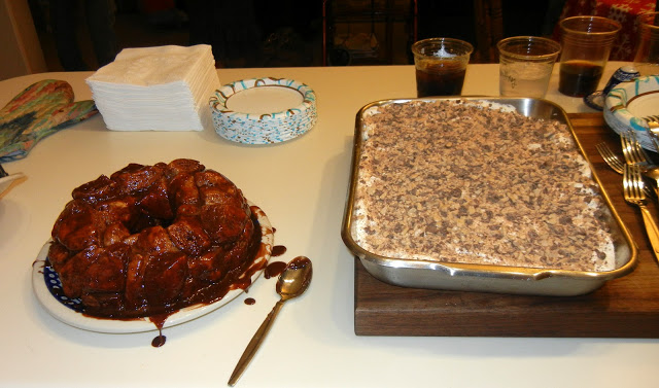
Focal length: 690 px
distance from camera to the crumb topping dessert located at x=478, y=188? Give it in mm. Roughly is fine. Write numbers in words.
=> seven hundred nine millimetres
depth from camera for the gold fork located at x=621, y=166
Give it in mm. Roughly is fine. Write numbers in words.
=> seven hundred seventy-nine millimetres
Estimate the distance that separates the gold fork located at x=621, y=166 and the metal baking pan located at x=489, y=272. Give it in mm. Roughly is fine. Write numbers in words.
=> two hundred eighty-eight millimetres
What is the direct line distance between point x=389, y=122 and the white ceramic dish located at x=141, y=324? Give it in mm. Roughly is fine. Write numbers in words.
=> three hundred seventy-four millimetres
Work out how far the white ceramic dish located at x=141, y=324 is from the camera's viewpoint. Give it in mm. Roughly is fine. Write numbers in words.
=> six hundred twenty-three millimetres
